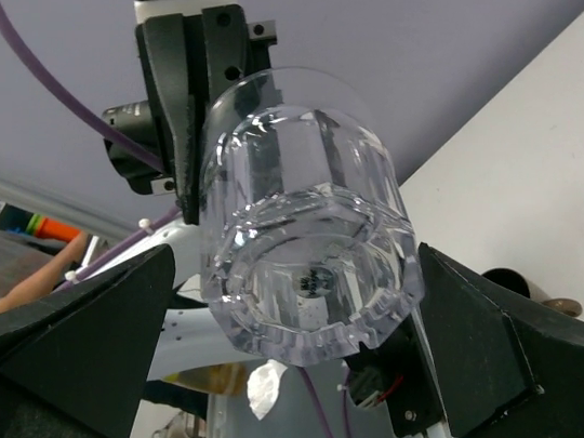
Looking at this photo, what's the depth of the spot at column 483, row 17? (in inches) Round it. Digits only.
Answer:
22
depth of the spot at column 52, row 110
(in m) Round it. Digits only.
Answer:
0.60
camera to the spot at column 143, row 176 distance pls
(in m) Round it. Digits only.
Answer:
0.32
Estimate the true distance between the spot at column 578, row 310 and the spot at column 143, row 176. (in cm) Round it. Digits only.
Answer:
36
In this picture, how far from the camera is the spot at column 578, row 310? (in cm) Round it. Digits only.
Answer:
34
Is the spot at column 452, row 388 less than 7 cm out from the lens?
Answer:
no
